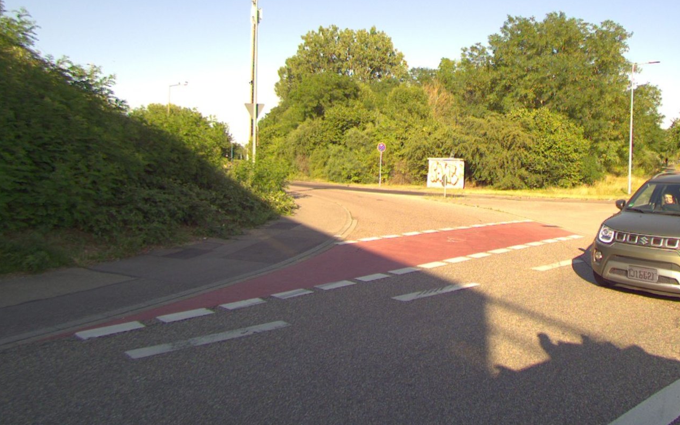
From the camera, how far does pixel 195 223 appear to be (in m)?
11.6

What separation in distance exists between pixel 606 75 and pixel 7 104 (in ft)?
151

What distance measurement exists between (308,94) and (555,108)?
22.6 metres

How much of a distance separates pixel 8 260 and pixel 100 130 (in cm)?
323

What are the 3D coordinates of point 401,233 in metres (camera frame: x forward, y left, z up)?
(12.22, -1.44, -0.45)

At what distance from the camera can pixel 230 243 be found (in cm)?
1025

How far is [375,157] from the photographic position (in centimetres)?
4086

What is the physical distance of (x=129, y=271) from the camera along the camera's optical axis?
308 inches

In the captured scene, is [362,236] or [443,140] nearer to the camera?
[362,236]

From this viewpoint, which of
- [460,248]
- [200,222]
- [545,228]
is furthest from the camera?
[545,228]

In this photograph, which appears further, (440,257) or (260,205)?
(260,205)

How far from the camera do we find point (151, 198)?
1090 cm

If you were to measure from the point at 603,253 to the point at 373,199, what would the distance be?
1552cm

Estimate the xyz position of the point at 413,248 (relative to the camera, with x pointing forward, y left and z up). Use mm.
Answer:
(10208, -1445, -655)

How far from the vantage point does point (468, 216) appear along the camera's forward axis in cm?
1622

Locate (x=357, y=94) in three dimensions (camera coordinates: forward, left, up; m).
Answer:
(52.17, -1.77, 11.25)

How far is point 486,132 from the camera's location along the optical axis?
35.8 metres

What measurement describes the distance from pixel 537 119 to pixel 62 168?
3212 cm

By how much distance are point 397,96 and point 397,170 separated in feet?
28.0

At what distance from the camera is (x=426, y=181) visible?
40.0 m

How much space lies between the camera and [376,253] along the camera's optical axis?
31.5 ft

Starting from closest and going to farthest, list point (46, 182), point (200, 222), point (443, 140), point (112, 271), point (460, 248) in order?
1. point (112, 271)
2. point (46, 182)
3. point (460, 248)
4. point (200, 222)
5. point (443, 140)

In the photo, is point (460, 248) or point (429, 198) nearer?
point (460, 248)
